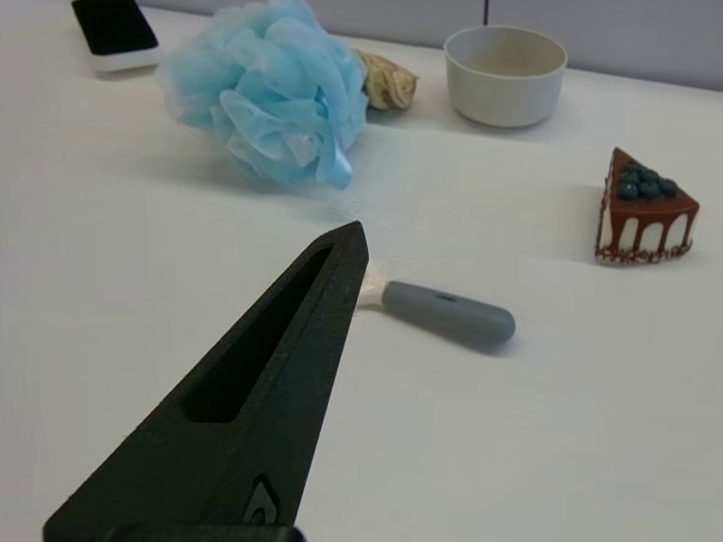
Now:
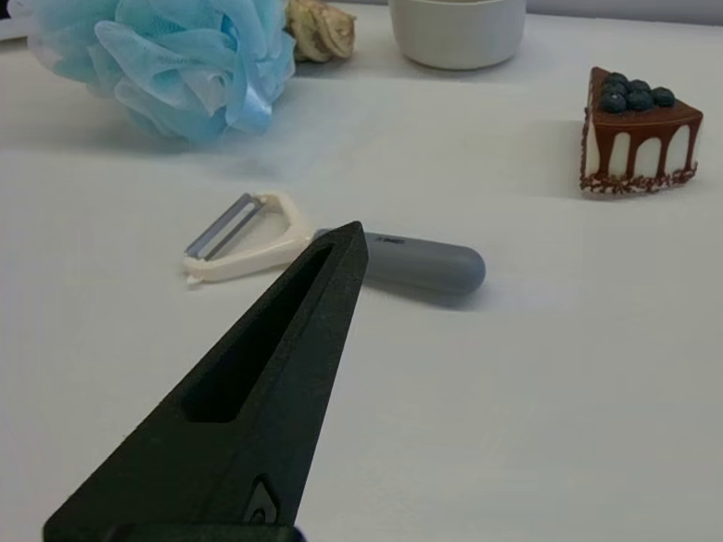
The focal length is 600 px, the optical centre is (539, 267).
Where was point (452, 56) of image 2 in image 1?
[497, 116]
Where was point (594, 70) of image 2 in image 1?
[615, 152]
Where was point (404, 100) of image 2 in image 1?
[454, 154]
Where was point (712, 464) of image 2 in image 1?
[670, 498]
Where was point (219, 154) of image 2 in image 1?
[302, 196]
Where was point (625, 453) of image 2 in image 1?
[608, 483]
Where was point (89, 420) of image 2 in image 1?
hidden
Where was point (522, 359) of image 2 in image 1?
[538, 402]
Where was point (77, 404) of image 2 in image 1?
hidden
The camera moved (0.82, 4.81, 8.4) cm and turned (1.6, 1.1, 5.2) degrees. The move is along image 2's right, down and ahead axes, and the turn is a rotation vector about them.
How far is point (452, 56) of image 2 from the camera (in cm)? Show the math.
Match in image 1: (497, 116)
Lens distortion: small
Corrected for the turn = (497, 116) rotated by (-1.6, -1.1, -5.2) degrees = (473, 138)
Disparity in y = 138 - 56 = 82 px
Pixels from centre = 138 - 267 = -129 px
Depth = (focal length * move down - pixels from centre * move ahead) / disparity = (600 * 4.81 - (-129) * 8.4) / 82 = (2886 - (-1083.6)) / 82 = 3969.6 / 82 = 48.4 cm
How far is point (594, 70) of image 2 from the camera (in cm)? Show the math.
Match in image 1: (615, 152)
Lens distortion: small
Corrected for the turn = (615, 152) rotated by (-1.6, -1.1, -5.2) degrees = (593, 164)
Disparity in y = 164 - 70 = 94 px
Pixels from centre = 164 - 267 = -103 px
Depth = (focal length * move down - pixels from centre * move ahead) / disparity = (600 * 4.81 - (-103) * 8.4) / 94 = (2886 - (-865.2)) / 94 = 3751.2 / 94 = 39.9 cm
